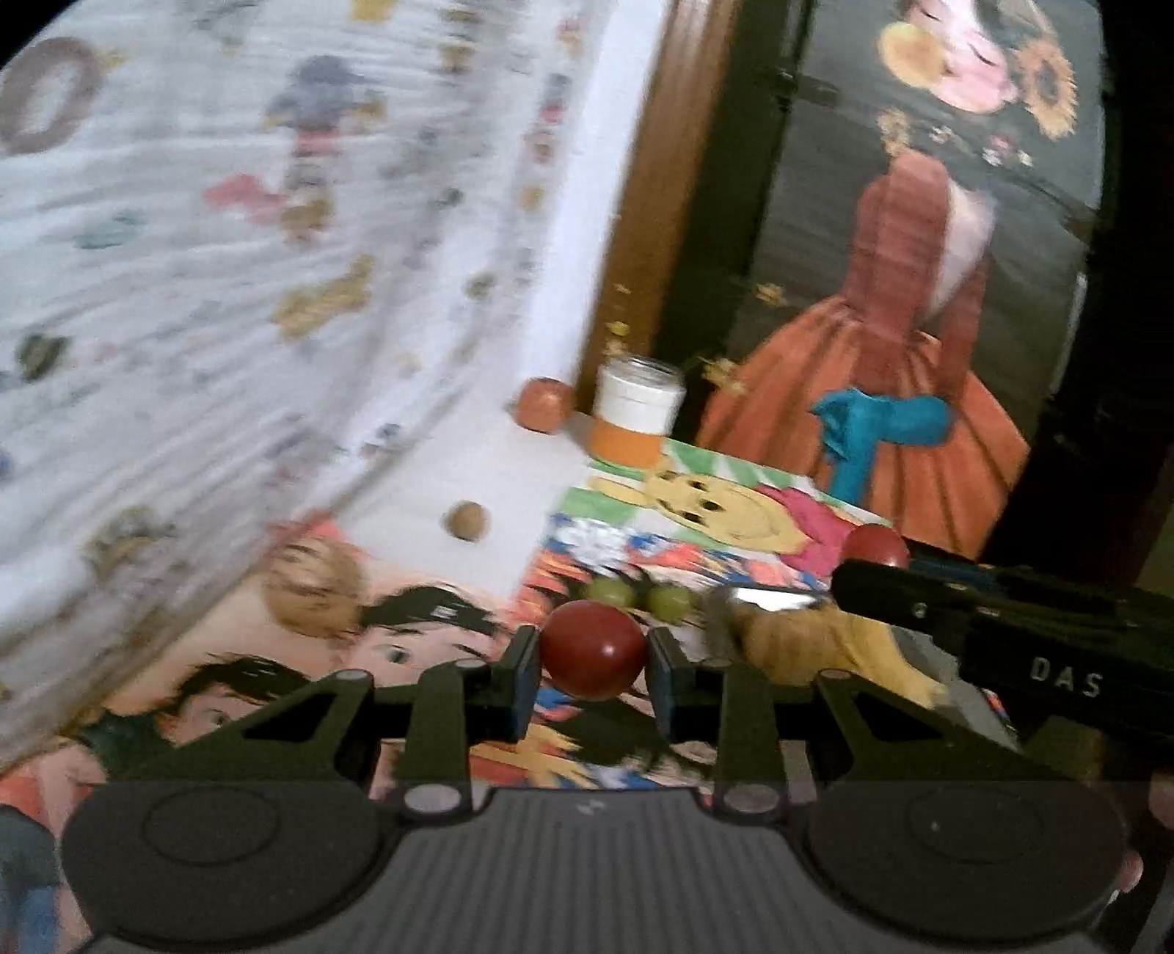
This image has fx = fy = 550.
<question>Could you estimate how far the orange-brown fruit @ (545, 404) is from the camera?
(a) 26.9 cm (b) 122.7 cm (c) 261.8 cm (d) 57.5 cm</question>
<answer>d</answer>
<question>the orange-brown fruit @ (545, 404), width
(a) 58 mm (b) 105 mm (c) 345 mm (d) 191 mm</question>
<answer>a</answer>
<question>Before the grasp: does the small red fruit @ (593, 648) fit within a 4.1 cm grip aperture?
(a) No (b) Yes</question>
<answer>b</answer>
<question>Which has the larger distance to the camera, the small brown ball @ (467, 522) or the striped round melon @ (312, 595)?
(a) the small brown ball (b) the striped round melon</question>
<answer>a</answer>
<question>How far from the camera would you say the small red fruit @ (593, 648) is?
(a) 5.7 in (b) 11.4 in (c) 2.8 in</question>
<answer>a</answer>
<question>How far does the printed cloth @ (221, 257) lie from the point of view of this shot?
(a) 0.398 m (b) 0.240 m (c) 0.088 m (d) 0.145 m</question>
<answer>d</answer>
